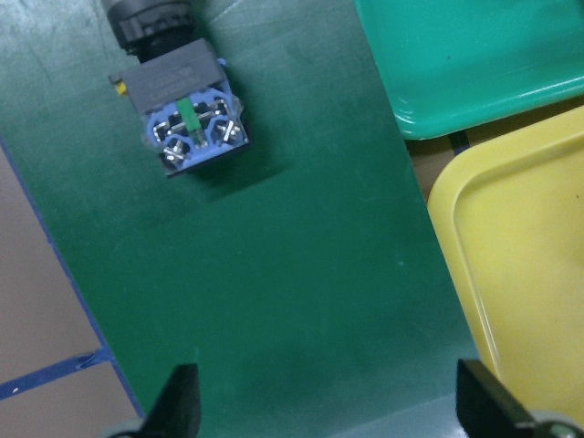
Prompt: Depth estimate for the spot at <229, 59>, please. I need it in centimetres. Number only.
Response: 16.6

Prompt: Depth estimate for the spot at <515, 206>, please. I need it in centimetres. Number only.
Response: 24.9

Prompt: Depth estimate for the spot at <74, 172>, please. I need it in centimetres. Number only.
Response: 17.2

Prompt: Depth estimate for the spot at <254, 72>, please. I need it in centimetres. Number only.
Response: 16.7

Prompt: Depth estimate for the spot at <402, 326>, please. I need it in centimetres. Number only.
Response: 18.6

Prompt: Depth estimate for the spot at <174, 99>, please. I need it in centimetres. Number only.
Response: 14.3

